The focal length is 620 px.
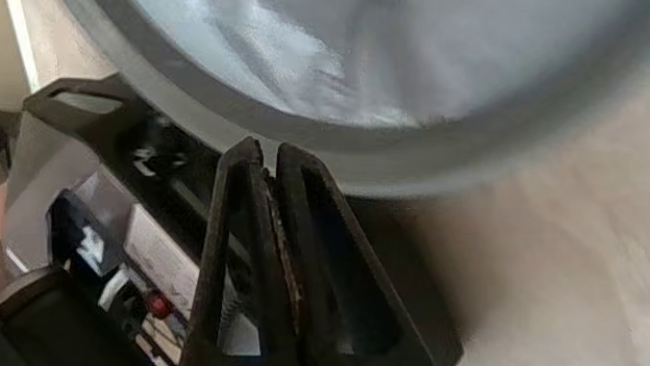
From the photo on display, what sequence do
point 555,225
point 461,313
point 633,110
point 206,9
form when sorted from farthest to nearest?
point 461,313 > point 555,225 > point 633,110 > point 206,9

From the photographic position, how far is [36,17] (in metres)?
0.91

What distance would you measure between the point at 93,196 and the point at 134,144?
2.27 inches

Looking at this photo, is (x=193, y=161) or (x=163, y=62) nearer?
(x=163, y=62)

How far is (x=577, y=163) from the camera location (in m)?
0.48

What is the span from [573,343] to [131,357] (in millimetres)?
387

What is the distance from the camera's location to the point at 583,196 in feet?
1.63

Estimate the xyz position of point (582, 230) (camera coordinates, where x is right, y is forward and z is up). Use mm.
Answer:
(196, 516, -37)

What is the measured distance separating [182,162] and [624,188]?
1.035ft

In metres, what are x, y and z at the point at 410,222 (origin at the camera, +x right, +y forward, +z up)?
(0.082, 0.636, -0.039)

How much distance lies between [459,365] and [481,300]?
117mm

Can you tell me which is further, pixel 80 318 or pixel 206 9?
pixel 80 318

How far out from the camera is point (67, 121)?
45.7 centimetres

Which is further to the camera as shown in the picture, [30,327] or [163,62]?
[30,327]

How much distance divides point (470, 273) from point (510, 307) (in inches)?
1.82

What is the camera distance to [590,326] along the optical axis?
1.845 ft

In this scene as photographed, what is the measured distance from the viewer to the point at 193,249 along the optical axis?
42.3 centimetres

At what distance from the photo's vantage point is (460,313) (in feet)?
2.17

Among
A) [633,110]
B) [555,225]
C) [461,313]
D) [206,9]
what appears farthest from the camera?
[461,313]

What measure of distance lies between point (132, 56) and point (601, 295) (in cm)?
43.7

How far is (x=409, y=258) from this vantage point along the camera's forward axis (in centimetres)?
64.5

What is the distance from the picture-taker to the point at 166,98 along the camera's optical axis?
0.855 ft

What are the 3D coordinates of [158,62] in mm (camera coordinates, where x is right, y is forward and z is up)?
(-71, 257, 52)
